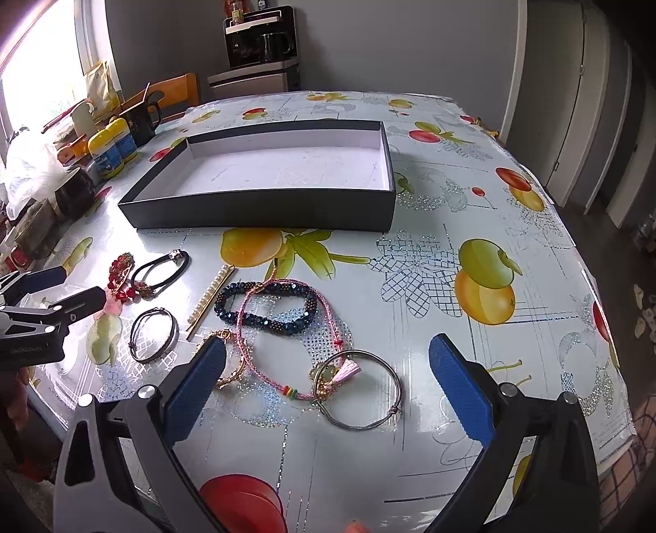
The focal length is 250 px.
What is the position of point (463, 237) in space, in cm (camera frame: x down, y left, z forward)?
(-2.8, -12.2, 19.8)

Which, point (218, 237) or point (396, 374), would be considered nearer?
point (396, 374)

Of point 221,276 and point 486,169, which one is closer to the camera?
point 221,276

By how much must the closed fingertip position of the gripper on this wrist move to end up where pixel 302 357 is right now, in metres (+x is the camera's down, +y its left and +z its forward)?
(0.016, 0.014, 0.015)

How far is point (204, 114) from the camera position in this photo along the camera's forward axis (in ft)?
1.76

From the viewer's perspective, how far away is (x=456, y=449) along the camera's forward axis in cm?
9.9

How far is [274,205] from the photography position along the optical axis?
19.6 cm

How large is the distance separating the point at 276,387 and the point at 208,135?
0.35 meters

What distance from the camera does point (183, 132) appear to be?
0.46 metres

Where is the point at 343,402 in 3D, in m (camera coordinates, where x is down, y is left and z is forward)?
(0.074, -0.010, 0.126)

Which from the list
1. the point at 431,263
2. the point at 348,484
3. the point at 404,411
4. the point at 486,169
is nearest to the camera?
the point at 348,484

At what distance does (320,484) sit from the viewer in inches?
3.77

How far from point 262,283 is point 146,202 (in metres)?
0.16

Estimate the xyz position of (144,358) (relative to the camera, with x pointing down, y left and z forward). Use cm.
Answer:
(6.6, 13.3, 14.2)

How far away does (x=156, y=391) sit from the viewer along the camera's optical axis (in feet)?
0.20

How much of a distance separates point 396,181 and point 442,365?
0.21m

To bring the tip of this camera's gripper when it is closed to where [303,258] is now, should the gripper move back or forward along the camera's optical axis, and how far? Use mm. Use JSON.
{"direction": "forward", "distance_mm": 64}

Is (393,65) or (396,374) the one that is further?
(393,65)

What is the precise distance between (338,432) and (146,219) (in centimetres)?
26.9

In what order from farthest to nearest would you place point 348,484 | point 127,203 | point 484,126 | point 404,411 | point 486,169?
point 484,126
point 486,169
point 127,203
point 404,411
point 348,484

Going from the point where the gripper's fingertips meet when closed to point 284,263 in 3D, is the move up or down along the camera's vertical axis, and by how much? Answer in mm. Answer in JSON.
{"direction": "up", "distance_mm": 40}

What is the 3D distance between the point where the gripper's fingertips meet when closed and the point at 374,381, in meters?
0.04

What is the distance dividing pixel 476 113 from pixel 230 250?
164.7cm

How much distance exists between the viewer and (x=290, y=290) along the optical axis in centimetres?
17.0

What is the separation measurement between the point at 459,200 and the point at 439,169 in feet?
0.21

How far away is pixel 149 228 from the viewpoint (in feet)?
0.78

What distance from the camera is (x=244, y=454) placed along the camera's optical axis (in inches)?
4.19
